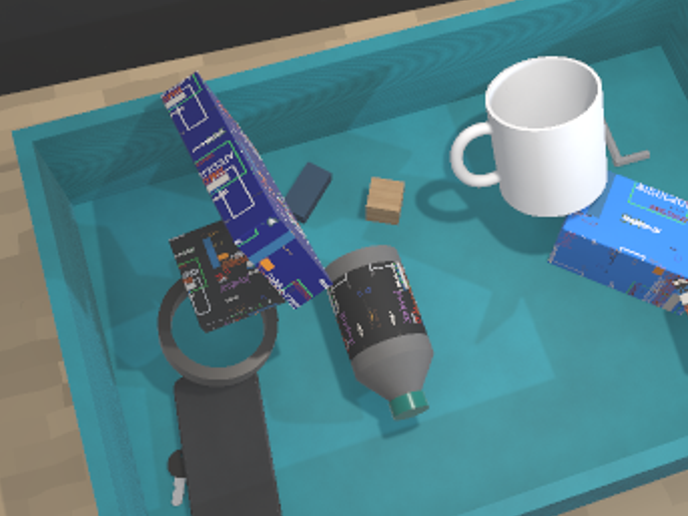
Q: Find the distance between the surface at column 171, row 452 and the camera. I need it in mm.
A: 821
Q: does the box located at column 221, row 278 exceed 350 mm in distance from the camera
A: Yes.
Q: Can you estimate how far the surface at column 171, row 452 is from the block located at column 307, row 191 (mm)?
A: 252
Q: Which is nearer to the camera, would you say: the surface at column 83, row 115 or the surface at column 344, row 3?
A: surface at column 83, row 115
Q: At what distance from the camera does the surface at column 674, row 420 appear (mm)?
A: 822
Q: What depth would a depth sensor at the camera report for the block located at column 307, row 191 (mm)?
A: 893
